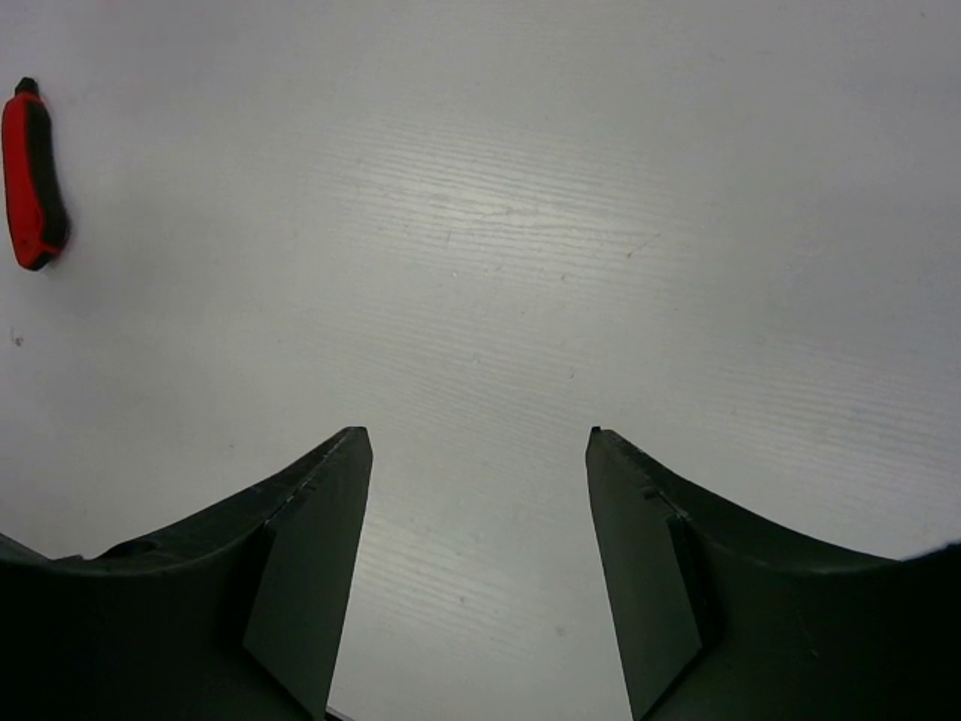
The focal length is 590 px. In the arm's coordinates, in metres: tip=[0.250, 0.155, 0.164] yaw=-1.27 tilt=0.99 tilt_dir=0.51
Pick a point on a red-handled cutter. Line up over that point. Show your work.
Red-handled cutter: pixel (38, 221)
Going straight down, the gripper lands at: (577, 431)
Gap right in the picture ≈ -0.374 m
Gap up in the picture ≈ 0.147 m
Picture right, in the arm's axes = (cos(yaw), sin(yaw)) = (cos(-1.27), sin(-1.27)) = (0.296, -0.955)
Picture up, in the arm's axes = (-sin(yaw), cos(yaw)) = (0.955, 0.296)
Move = gap right × picture right + gap up × picture up = -0.374 × (0.296, -0.955) + 0.147 × (0.955, 0.296) = (0.030, 0.401) m
Goal = tip + move = (0.250, 0.155) + (0.030, 0.401) = (0.280, 0.556) m
Length of the move = √(0.030² + 0.401²) = 0.402 m
Lined up before the move (within 0.02 m)? 0.402 ≥ 0.02, so no
